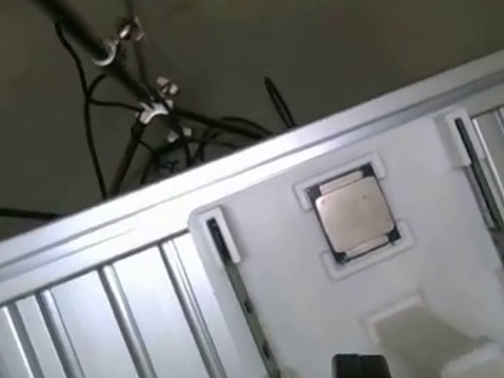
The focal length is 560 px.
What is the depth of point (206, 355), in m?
0.353
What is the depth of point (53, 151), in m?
1.160
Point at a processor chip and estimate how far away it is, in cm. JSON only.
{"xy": [350, 204], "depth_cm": 35.0}
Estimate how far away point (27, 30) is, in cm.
118.3
